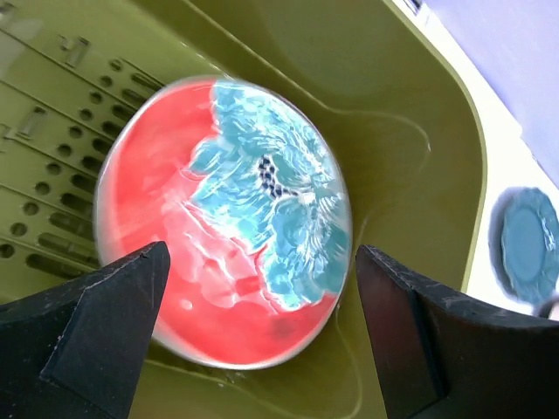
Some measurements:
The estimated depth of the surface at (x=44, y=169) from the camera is 24 cm.
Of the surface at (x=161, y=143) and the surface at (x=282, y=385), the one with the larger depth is the surface at (x=282, y=385).
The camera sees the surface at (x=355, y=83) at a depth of 27 cm.
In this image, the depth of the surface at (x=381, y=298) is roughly 11 cm.
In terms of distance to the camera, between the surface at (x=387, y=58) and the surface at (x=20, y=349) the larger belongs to the surface at (x=387, y=58).
